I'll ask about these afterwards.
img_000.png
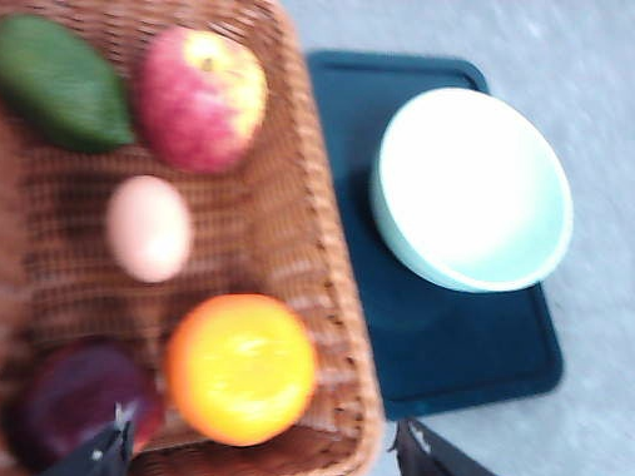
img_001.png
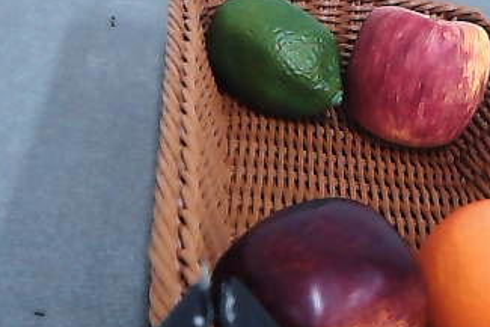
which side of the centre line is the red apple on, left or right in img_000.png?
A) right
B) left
B) left
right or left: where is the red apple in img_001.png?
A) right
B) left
A) right
